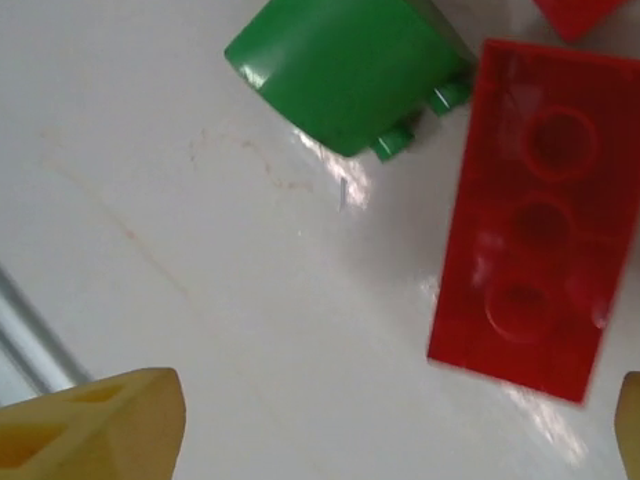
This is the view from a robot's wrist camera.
If the green sloped brick at (x=348, y=53) stays put, which way does the red brick at (x=556, y=217) go to reach it, right or left?
Options: left | right
=> left
In this photo, would you say the red brick at (x=556, y=217) is down or up from the green sloped brick at (x=348, y=53)?
Options: down | up
=> down
Is the red brick at (x=556, y=217) skinnier than 2 centimeters?
Options: No | Yes
=> No
